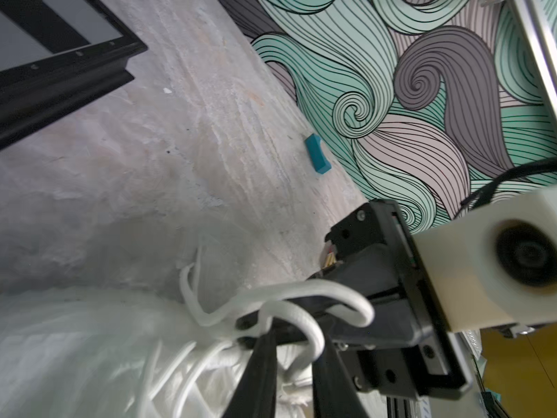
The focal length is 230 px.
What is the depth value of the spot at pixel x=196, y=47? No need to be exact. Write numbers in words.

Three hundred sixty-one millimetres

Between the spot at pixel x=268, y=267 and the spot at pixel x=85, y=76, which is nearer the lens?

The spot at pixel x=85, y=76

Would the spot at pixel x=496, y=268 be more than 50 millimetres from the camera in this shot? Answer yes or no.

Yes

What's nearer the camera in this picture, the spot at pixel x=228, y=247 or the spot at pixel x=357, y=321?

The spot at pixel x=357, y=321

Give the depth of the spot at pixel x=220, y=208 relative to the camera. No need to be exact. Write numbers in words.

Two hundred fifty-seven millimetres

